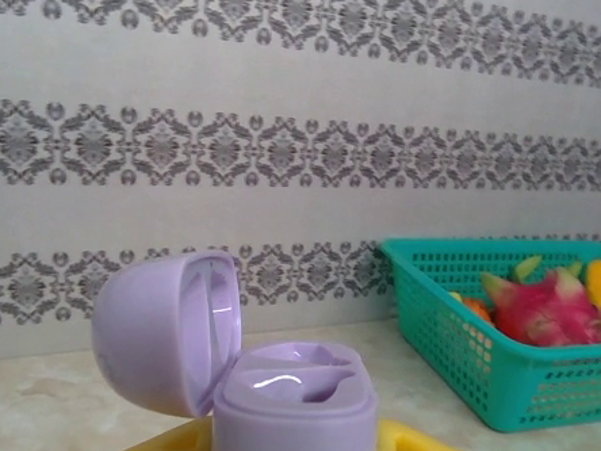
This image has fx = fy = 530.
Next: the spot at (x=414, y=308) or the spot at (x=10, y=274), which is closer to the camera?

Of the spot at (x=414, y=308) and the spot at (x=10, y=274), the shallower in depth is the spot at (x=10, y=274).

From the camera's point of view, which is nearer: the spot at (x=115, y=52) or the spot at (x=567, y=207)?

The spot at (x=115, y=52) and the spot at (x=567, y=207) differ in depth, and the closer of them is the spot at (x=115, y=52).

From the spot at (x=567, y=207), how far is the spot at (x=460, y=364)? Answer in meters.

Measured point to point, the spot at (x=567, y=207) and the spot at (x=460, y=364) are 0.360 meters apart.

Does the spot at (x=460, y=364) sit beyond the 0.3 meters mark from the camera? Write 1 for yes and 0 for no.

1

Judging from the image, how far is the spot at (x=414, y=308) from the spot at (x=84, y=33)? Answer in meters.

Straight-line distance, the spot at (x=414, y=308) to the spot at (x=84, y=33): 0.408 meters.

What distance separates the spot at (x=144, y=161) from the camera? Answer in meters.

From the lens, the spot at (x=144, y=161) is about 0.490 meters away.

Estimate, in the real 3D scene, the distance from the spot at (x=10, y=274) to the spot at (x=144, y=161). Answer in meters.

In the real scene, the spot at (x=10, y=274) and the spot at (x=144, y=161) are separated by 0.157 meters, point to point.

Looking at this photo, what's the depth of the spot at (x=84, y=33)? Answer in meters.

The spot at (x=84, y=33) appears at a camera distance of 0.440 meters.

